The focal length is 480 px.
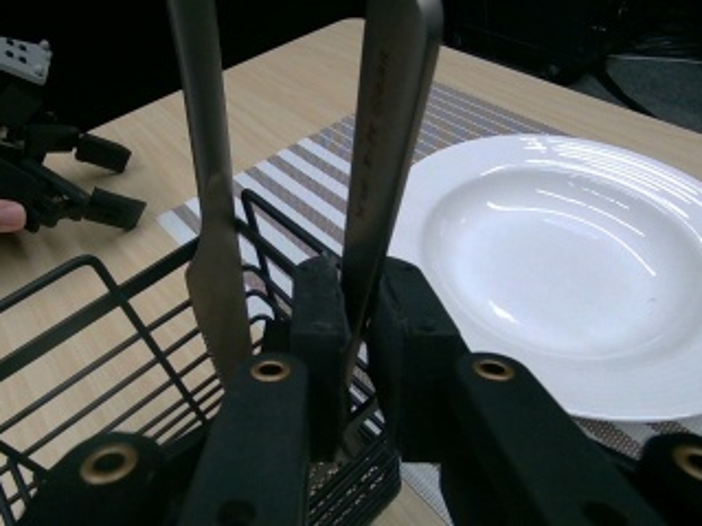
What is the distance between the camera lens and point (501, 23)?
164.4 cm

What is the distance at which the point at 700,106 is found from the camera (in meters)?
1.542

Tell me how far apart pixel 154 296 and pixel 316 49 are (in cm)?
37.0

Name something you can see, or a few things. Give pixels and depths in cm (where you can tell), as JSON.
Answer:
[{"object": "white plate", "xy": [595, 250], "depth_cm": 30.8}, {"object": "black wire cutlery basket", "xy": [12, 362]}]

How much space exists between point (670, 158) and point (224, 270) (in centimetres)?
36.9

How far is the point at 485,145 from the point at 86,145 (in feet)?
1.018

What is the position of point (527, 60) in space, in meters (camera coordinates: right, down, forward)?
(0.595, -0.689, 1.665)

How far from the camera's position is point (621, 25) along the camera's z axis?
1679mm

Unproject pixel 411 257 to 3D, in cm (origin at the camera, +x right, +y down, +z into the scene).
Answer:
(3.4, -0.3, 28.2)

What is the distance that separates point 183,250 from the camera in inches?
5.91

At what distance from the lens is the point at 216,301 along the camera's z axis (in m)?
0.163

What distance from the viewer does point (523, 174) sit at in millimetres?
334

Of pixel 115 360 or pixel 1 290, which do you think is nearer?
pixel 115 360

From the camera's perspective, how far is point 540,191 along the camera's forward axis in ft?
1.093

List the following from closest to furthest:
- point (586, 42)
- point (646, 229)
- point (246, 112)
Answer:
point (646, 229), point (246, 112), point (586, 42)

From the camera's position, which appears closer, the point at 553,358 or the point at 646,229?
the point at 553,358

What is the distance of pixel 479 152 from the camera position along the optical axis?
33.9 centimetres

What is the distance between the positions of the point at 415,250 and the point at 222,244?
0.155 meters
